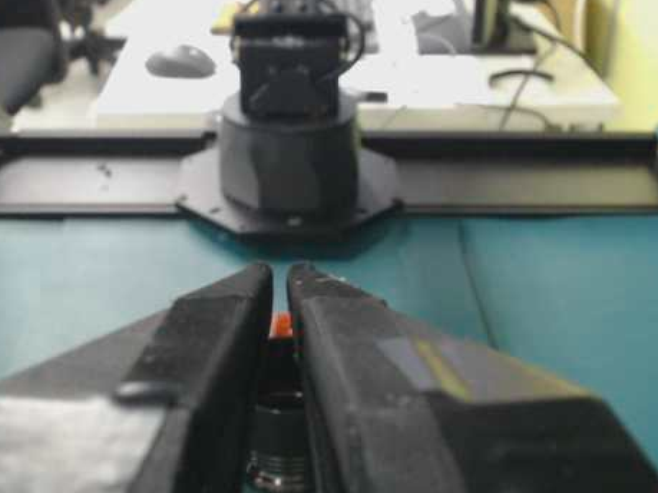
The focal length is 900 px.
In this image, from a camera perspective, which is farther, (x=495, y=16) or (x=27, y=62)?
(x=27, y=62)

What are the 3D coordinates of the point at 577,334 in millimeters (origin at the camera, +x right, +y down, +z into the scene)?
(185, 66, 668)

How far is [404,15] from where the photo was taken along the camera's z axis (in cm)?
156.7

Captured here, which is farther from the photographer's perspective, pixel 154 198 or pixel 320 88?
pixel 154 198

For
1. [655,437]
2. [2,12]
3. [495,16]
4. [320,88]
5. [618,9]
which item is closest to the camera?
[655,437]

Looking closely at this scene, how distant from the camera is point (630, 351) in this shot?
0.65 meters

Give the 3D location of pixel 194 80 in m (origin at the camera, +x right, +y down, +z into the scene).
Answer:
(-0.187, -0.230, 1.253)

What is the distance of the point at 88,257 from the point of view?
76.1 centimetres

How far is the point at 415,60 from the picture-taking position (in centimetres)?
132.7

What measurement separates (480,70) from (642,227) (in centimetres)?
52.0

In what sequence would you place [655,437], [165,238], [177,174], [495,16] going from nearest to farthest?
[655,437] → [165,238] → [177,174] → [495,16]

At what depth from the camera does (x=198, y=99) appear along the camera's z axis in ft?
3.88

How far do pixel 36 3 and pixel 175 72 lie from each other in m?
1.02

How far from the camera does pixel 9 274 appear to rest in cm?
73.4

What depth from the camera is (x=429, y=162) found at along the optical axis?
0.95 m

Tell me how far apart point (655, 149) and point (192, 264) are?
53.8 centimetres

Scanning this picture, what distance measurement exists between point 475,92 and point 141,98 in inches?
17.39

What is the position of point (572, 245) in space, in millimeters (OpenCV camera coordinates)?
(215, -1, 794)

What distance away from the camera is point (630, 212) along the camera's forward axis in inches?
33.71

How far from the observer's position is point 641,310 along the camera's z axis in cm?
69.9

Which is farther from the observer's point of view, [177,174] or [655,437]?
[177,174]

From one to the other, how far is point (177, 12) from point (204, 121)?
0.51m

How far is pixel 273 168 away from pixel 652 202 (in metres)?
0.38
